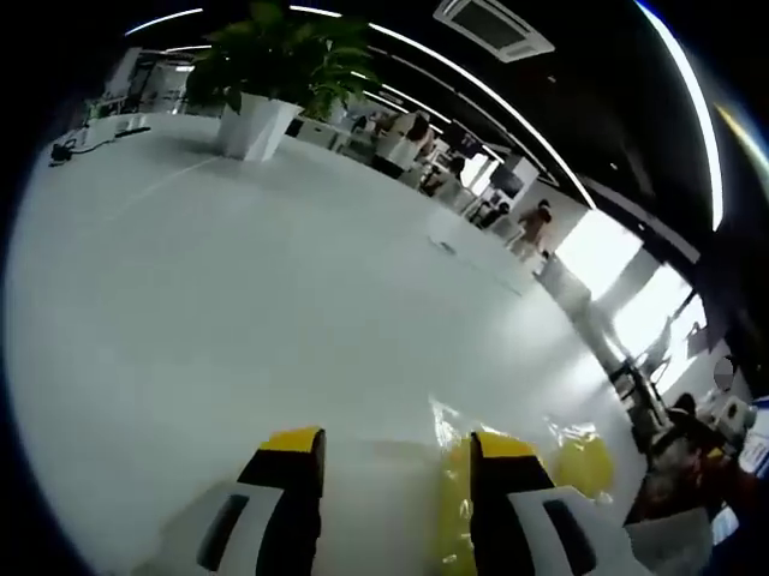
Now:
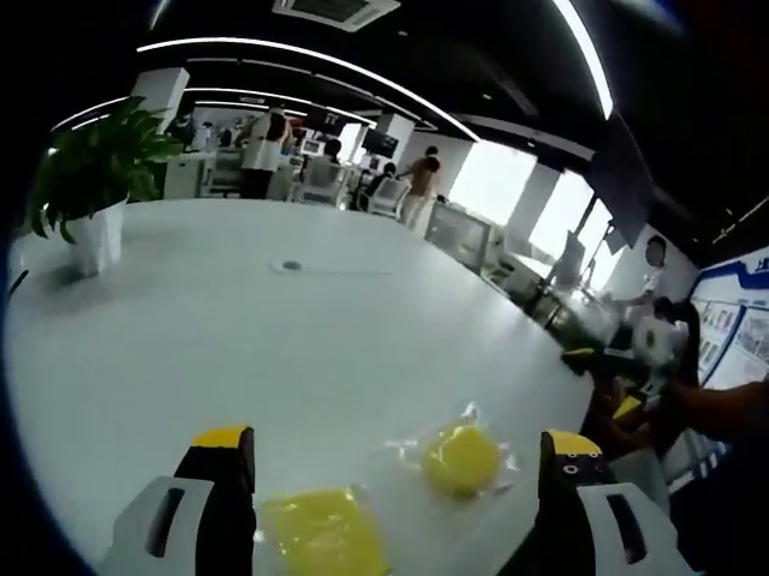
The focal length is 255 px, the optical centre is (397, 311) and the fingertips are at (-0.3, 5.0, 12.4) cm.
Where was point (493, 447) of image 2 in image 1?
[610, 463]
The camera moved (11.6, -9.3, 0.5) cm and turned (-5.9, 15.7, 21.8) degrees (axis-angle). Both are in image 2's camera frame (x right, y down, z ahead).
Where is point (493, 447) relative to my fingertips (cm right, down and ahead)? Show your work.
Same point in image 1: (610, 463)
Lens distortion: significant, but it mostly cancels in the depth
Corrected for the turn = (610, 463) rotated by (5.9, -15.7, -21.8) degrees = (534, 349)
Disparity in y = 349 - 447 = -98 px
Pixels from centre = 349 - 311 = 38 px
Depth = (focal length · move down - pixels from centre · move ahead) / disparity = (255 · (-9.3) - 38 · 0.5) / (-98) = (-2371.5 - 19) / (-98) = -2390.5 / (-98) = 24.4 cm
Right of the camera ≈ 10.9 cm
Down from the camera ≈ 15.4 cm
From the fingertips = (right, down, depth) - fingertips = (10.9, 15.4, 24.4) - (-0.3, 5.0, 12.4) = (11.2, 10.4, 12.0) cm
Between the fingers? no
